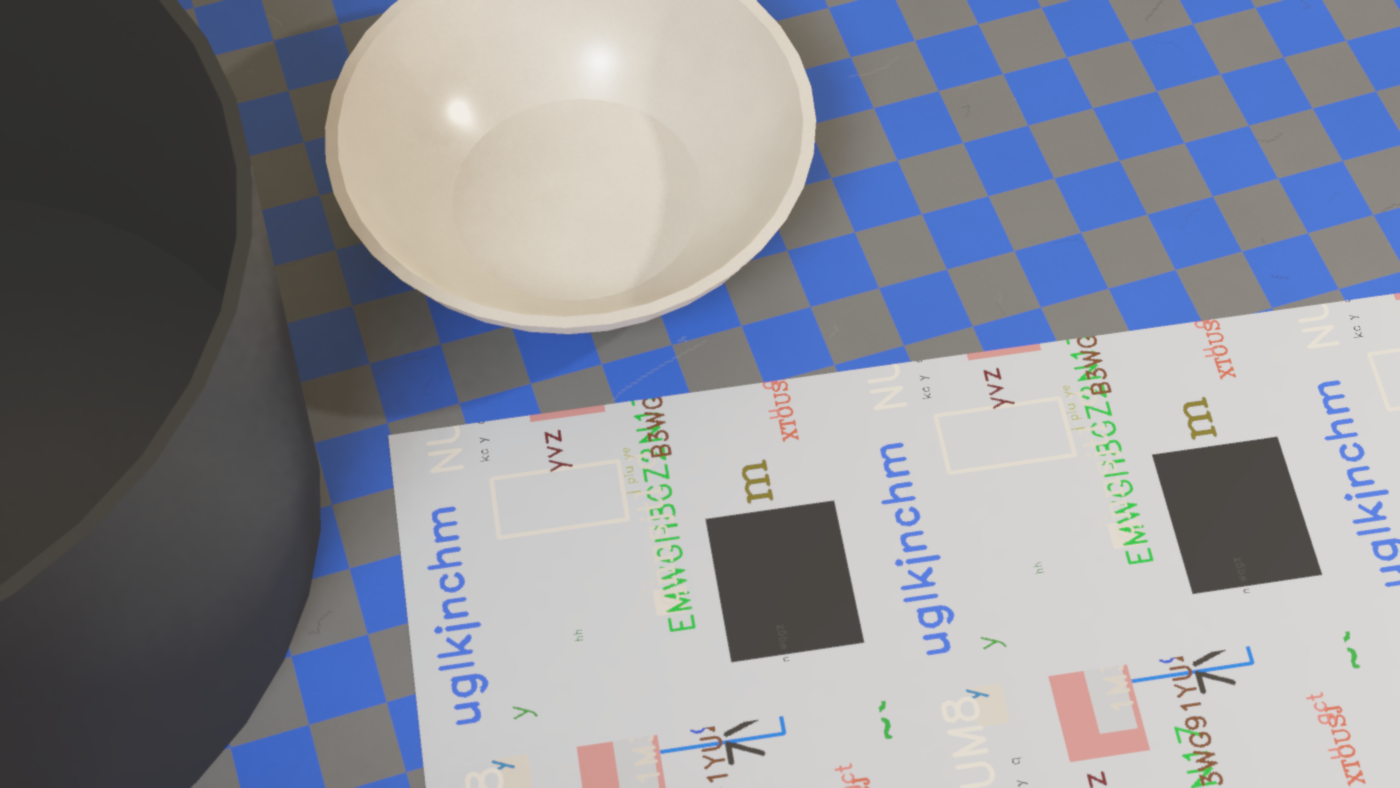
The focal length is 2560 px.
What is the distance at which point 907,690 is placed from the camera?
1.852 feet

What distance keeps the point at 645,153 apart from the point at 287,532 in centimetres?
14.7

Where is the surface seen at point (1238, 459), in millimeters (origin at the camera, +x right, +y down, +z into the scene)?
(125, 15, 595)

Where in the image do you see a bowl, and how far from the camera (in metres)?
[569,152], 0.641 metres

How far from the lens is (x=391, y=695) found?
1.857 ft

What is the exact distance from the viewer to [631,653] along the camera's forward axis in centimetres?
57.0

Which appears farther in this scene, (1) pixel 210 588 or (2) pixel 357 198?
(2) pixel 357 198

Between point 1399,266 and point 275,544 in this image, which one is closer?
point 275,544

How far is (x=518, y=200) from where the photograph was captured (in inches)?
24.92

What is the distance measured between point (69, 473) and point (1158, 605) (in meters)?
0.25

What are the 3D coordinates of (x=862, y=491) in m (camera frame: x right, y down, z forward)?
(0.038, 0.023, 0.592)

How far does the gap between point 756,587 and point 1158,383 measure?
0.360ft

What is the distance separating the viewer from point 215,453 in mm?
490

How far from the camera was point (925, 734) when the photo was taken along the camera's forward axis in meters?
0.56

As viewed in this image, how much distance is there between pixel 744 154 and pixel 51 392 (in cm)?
17.6

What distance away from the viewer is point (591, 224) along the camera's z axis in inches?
24.75

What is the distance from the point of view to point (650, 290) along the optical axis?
2.014ft
